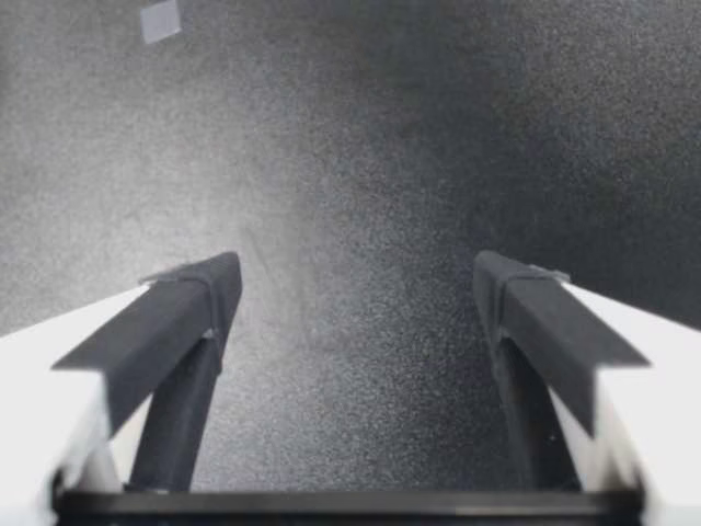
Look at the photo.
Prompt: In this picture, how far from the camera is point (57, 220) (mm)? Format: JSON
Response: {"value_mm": 328}

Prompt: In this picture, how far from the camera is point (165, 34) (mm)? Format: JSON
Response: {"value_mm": 328}

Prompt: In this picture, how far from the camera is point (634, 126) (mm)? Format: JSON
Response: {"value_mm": 270}

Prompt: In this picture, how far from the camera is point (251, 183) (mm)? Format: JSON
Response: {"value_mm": 306}

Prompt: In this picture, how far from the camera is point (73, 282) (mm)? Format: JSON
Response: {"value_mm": 320}

